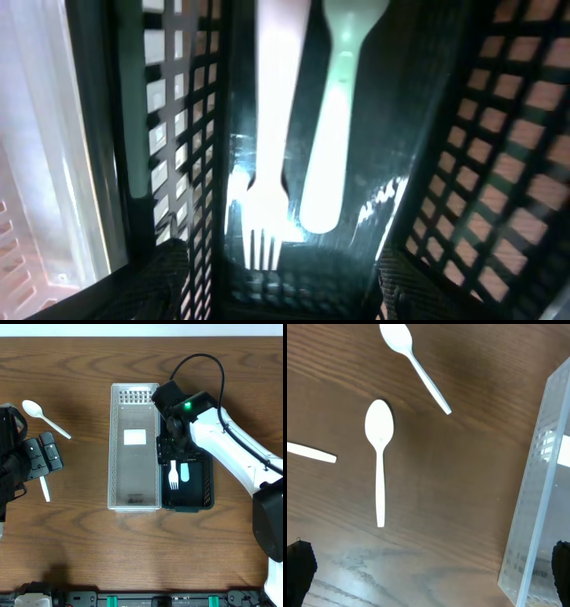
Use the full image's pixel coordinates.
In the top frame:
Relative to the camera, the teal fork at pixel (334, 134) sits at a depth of 14.2 centimetres.
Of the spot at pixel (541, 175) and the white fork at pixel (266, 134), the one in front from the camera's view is the spot at pixel (541, 175).
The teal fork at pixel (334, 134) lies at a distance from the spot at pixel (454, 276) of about 7.8 centimetres.
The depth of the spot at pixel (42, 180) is 16.7 centimetres.
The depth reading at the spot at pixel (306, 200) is 16.0 centimetres.
